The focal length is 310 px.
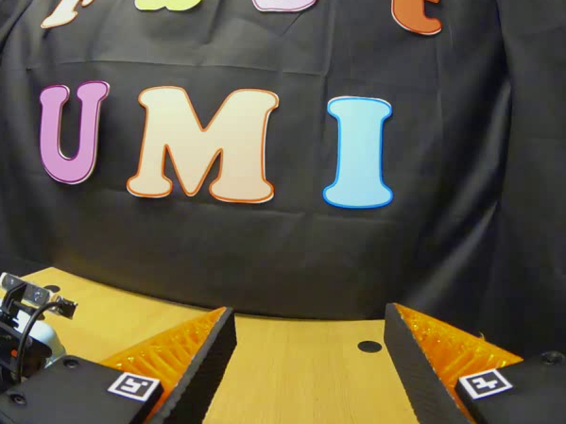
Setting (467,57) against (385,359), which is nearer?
(385,359)

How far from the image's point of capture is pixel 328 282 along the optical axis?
2.538ft

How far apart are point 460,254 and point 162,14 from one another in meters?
1.216

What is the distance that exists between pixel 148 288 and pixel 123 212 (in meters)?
0.248

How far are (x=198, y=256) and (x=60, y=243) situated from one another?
1.531ft

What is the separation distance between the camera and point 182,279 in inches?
30.35

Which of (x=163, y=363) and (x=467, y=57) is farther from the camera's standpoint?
(x=467, y=57)

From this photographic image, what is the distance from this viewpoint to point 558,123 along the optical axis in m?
0.523

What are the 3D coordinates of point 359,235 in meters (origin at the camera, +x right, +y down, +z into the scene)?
(0.192, 0.070, 0.751)

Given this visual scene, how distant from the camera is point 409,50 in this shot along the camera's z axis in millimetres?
694

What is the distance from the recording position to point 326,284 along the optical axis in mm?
775

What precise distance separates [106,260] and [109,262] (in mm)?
12

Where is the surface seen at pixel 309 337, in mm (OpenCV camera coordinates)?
(57, 350, 686)

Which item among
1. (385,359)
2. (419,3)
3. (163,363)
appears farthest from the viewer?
(419,3)

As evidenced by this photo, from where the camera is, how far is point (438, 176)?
724 mm

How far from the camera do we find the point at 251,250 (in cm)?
75.8

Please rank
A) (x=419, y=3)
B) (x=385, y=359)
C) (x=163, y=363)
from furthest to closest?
(x=419, y=3), (x=385, y=359), (x=163, y=363)

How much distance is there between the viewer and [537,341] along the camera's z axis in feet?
1.819

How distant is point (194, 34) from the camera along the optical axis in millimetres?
690

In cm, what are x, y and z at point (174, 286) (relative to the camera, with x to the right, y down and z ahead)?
(-29.7, 23.5, 77.5)

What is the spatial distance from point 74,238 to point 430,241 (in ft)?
3.368

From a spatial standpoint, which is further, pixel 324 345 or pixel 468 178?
pixel 468 178

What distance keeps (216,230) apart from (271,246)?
144 mm
